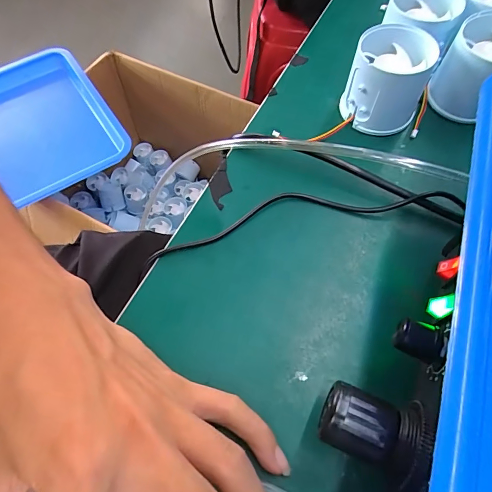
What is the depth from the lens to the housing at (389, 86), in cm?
27.0
